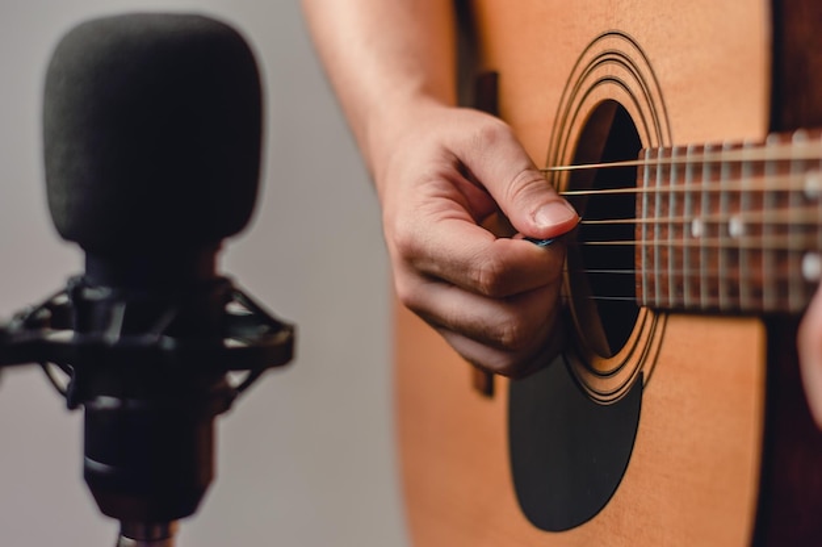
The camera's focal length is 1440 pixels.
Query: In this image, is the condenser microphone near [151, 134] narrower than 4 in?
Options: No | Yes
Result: Yes
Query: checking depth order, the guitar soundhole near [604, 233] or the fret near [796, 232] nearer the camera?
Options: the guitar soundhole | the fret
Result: the fret
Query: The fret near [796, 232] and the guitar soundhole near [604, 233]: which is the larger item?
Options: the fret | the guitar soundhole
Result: the guitar soundhole
